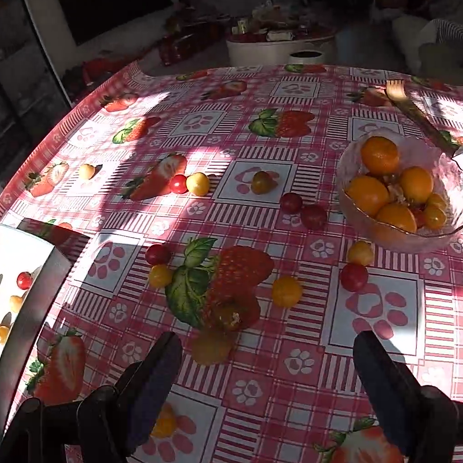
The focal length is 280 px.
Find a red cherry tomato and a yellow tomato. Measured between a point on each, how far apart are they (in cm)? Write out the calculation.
Red cherry tomato: pixel (353, 275), depth: about 19.0 cm
Yellow tomato: pixel (287, 290), depth: about 19.1 cm
Gap across the image: about 4.8 cm
Depth gap = 19.1 - 19.0 = 0.1 cm
Total distance = sqrt(gap across the image^2 + depth gap^2) = sqrt(4.8^2 + 0.1^2) = 4.8 cm
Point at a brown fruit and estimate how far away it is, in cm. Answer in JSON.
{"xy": [211, 347], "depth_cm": 17.1}
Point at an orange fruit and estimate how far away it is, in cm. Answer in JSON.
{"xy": [368, 193], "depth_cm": 20.6}
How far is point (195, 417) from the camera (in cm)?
16.5
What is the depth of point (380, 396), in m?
0.079
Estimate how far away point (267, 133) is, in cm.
32.7
